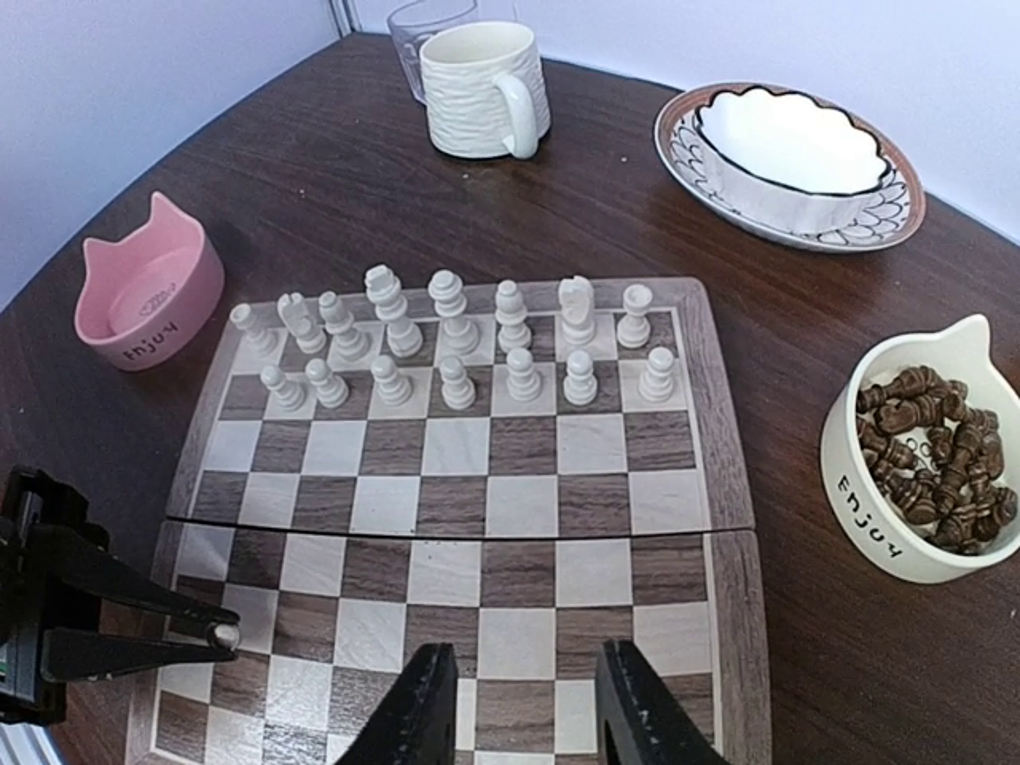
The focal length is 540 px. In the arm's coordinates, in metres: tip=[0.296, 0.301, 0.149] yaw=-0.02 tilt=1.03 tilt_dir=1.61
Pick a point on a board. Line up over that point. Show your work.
Board: at (515, 533)
Where the gripper would land: (559, 687)
Error right in the image ≈ -0.016 m
Error up in the image ≈ 0.066 m
Image right, in the arm's axes = (cos(yaw), sin(yaw)) = (cos(-0.02), sin(-0.02)) = (1.000, -0.020)
Image up, in the arm's axes = (-sin(yaw), cos(yaw)) = (0.020, 1.000)
Move = error right × image right + error up × image up = -0.016 × (1.000, -0.020) + 0.066 × (0.020, 1.000) = (-0.015, 0.066) m
Goal = tip + move = (0.296, 0.301) + (-0.015, 0.066) = (0.281, 0.367) m
Distance to move = √((-0.015)² + 0.066²) = 0.068 m
Lined up before the move (within 0.02 m)? 0.068 ≥ 0.02, so no
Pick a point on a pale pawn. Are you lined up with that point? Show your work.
Pale pawn: at (631, 330)
Where the gripper would land: (559, 687)
Error right in the image ≈ 0.044 m
Error up in the image ≈ 0.159 m
Image right, in the arm's axes = (cos(yaw), sin(yaw)) = (cos(-0.02), sin(-0.02)) = (1.000, -0.020)
Image up, in the arm's axes = (-sin(yaw), cos(yaw)) = (0.020, 1.000)
Move = error right × image right + error up × image up = 0.044 × (1.000, -0.020) + 0.159 × (0.020, 1.000) = (0.047, 0.158) m
Goal = tip + move = (0.296, 0.301) + (0.047, 0.158) = (0.343, 0.459) m
Distance to move = √(0.047² + 0.158²) = 0.165 m
Lined up (within 0.02 m)? 0.165 ≥ 0.02, so no
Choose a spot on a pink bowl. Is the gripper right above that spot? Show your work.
Pink bowl: at (153, 282)
Where the gripper would land: (559, 687)
Error right in the image ≈ -0.309 m
Error up in the image ≈ 0.269 m
Image right, in the arm's axes = (cos(yaw), sin(yaw)) = (cos(-0.02), sin(-0.02)) = (1.000, -0.020)
Image up, in the arm's axes = (-sin(yaw), cos(yaw)) = (0.020, 1.000)
Move = error right × image right + error up × image up = -0.309 × (1.000, -0.020) + 0.269 × (0.020, 1.000) = (-0.304, 0.275) m
Goal = tip + move = (0.296, 0.301) + (-0.304, 0.275) = (-0.008, 0.576) m
Distance to move = √((-0.304)² + 0.275²) = 0.410 m
Lined up (within 0.02 m)? 0.410 ≥ 0.02, so no
